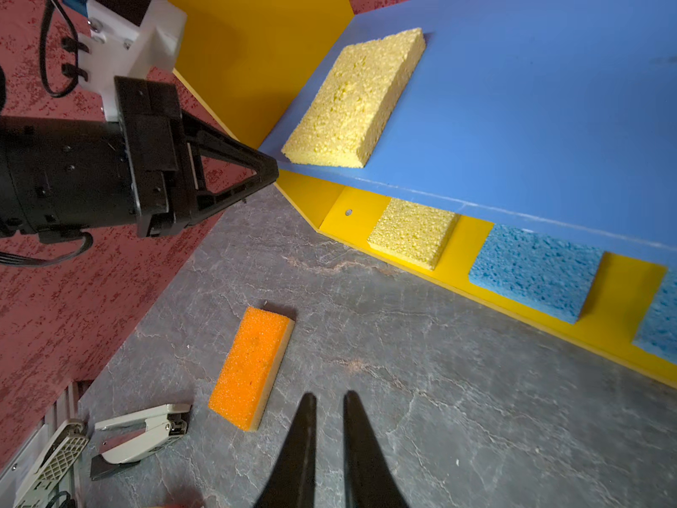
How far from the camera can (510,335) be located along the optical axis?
24.4 centimetres

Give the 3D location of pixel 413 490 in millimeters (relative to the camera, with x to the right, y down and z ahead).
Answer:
(57, 170, 226)

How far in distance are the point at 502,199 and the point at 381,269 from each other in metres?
0.19

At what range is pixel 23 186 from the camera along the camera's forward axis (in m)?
0.12

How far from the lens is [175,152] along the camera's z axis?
151 mm

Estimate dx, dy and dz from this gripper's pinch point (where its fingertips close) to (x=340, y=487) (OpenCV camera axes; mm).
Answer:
(6, 138, 152)

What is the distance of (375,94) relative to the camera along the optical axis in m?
0.21

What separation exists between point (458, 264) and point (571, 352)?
3.95 inches

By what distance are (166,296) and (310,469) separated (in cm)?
53.2

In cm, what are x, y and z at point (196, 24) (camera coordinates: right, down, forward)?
(-11.5, -17.2, 21.9)

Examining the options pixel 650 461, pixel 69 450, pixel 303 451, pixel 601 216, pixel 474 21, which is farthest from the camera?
pixel 69 450

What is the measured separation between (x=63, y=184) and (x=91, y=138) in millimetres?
26

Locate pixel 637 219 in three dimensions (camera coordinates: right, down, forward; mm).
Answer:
(115, -12, 115)

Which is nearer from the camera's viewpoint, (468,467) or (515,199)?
(515,199)

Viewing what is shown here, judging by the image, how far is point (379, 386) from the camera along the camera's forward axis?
0.27 meters

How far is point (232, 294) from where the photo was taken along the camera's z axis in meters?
0.42

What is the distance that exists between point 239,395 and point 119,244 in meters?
0.38

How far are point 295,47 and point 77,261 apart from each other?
48.3 centimetres

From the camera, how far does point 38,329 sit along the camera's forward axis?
45.4cm

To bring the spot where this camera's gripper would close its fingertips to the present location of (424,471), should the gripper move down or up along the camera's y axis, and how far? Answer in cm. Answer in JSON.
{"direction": "down", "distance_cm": 10.9}

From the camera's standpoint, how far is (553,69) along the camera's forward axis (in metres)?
0.16

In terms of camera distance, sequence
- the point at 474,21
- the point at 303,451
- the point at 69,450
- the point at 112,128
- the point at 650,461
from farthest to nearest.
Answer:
the point at 69,450, the point at 474,21, the point at 650,461, the point at 112,128, the point at 303,451

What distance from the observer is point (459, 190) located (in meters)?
0.15

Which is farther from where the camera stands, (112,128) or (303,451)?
(112,128)

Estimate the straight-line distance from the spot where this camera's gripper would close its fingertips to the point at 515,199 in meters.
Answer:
0.12

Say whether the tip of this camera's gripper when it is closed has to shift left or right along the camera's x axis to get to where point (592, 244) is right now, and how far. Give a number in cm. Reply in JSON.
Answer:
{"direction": "right", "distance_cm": 11.0}
